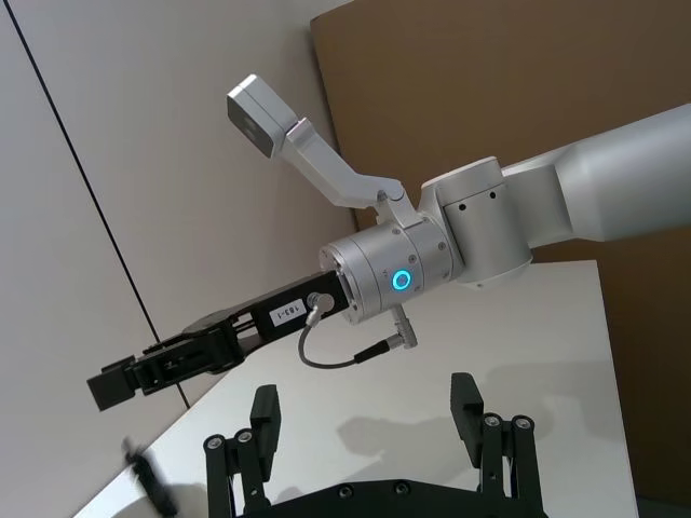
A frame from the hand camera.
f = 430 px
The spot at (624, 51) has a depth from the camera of 0.624 meters.
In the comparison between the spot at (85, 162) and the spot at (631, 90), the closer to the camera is the spot at (85, 162).
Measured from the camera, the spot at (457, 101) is 0.763 meters away.
